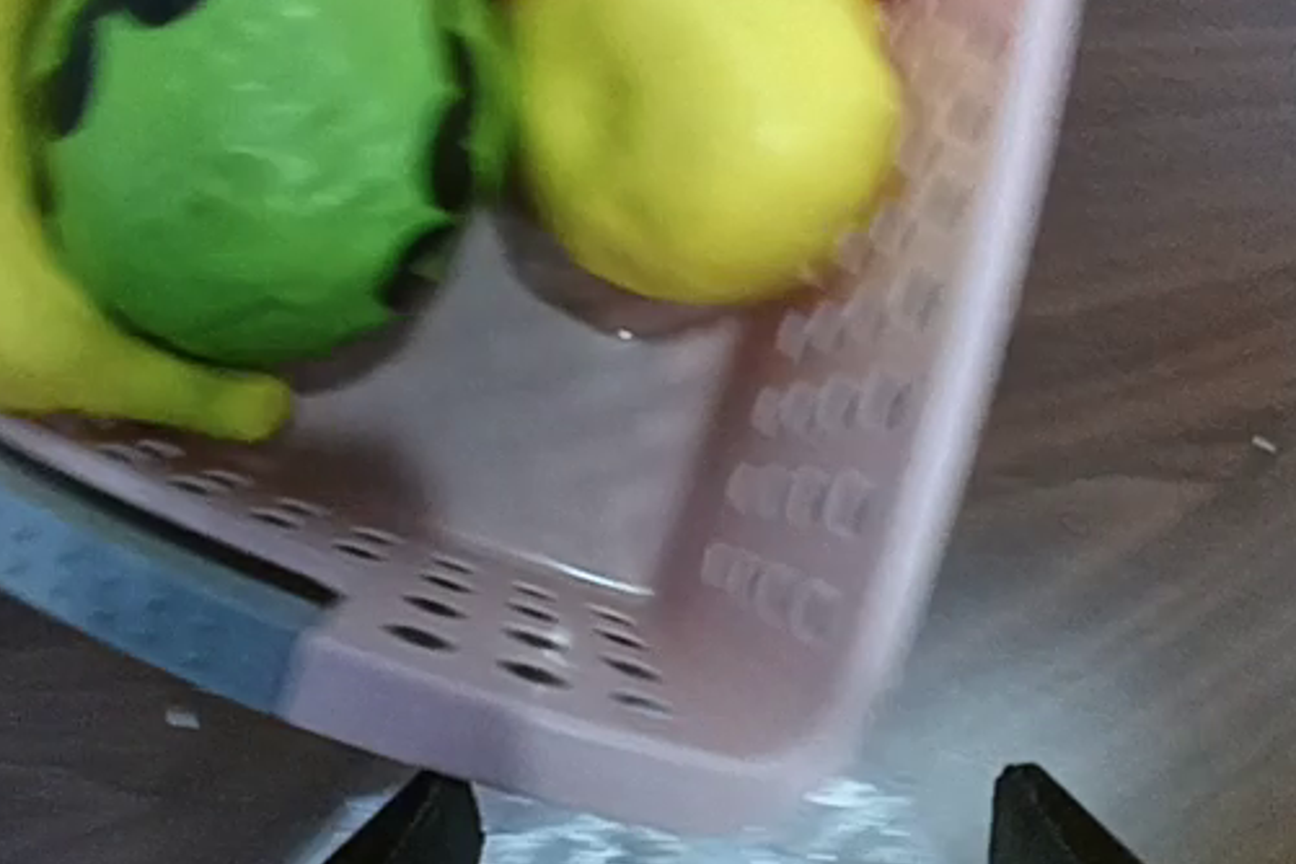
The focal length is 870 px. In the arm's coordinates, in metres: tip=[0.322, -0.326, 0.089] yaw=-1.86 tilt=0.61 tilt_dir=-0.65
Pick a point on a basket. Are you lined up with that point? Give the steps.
Basket: pixel (562, 562)
Where the gripper would land if lowered straight down: (735, 815)
Gap right in the image ≈ -0.017 m
Gap up in the image ≈ 0.024 m
Image right, in the arm's axes = (cos(yaw), sin(yaw)) = (cos(-1.86), sin(-1.86)) = (-0.285, -0.958)
Image up, in the arm's axes = (-sin(yaw), cos(yaw)) = (0.958, -0.285)
Move = gap right * image right + gap up * image up = -0.017 * (-0.285, -0.958) + 0.024 * (0.958, -0.285) = (0.028, 0.009) m
New position = tip + move = (0.322, -0.326) + (0.028, 0.009) = (0.350, -0.317) m
Length of the move = sqrt(0.028^2 + 0.009^2) = 0.029 m
Lined up (within 0.02 m)? 0.029 >= 0.02, so no
